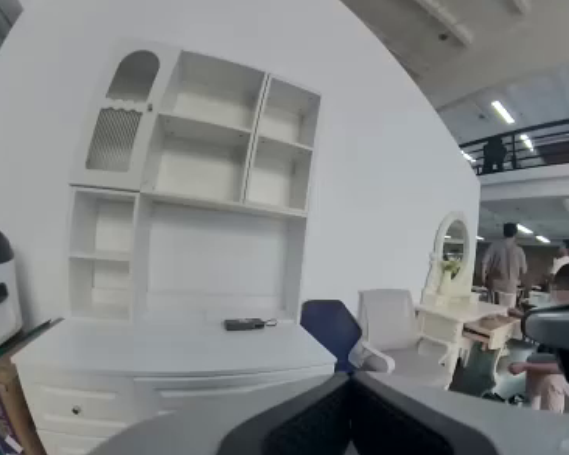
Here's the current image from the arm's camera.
* **the spot at 204,233 → the desk @ 173,347 length:** 59 cm.
* **Euclidean the spot at 219,243–the spot at 347,104:** 117 cm.
* **larger camera distance the spot at 204,233 or the desk @ 173,347:** The spot at 204,233.
* **depth to the spot at 347,104:** 146 cm.
